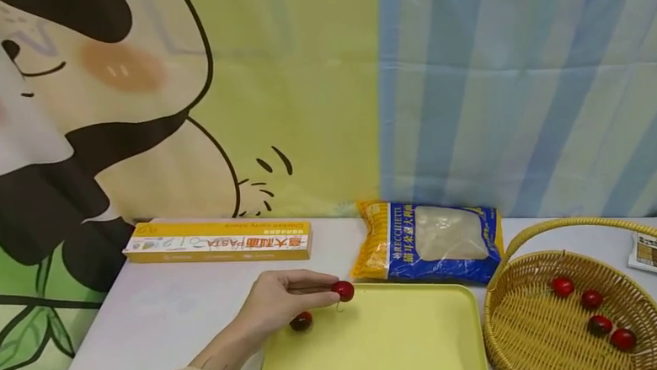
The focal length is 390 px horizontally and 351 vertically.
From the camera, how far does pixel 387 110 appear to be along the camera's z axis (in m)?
0.572

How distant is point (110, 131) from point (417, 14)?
0.451 metres

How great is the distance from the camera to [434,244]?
0.628 m

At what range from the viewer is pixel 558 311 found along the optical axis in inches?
21.27

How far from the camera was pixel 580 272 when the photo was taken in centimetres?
54.1

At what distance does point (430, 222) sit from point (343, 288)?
214 mm

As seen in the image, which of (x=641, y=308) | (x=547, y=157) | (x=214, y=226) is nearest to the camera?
(x=641, y=308)

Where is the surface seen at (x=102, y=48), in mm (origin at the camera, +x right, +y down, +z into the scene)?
(-264, -178, 562)

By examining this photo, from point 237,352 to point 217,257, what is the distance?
0.839 ft

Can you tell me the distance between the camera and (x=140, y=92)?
58.8 centimetres

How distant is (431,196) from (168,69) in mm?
430

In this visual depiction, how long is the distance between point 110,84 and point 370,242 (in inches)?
16.49

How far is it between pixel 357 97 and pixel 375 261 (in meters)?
0.273

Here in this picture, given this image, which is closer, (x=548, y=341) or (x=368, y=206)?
(x=548, y=341)

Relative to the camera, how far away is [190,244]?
0.683 metres

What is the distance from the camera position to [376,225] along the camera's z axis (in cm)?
66.4

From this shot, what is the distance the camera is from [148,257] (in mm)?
686

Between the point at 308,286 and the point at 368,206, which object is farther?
the point at 368,206

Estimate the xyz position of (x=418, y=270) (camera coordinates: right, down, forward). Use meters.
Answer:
(0.139, 0.148, 0.597)

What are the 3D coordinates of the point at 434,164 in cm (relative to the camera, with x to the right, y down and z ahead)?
(17.1, -3.8, 62.6)

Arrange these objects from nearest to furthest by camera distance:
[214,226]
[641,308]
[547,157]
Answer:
[641,308], [547,157], [214,226]

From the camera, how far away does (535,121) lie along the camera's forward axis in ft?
1.816

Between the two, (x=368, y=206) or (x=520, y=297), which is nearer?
(x=520, y=297)
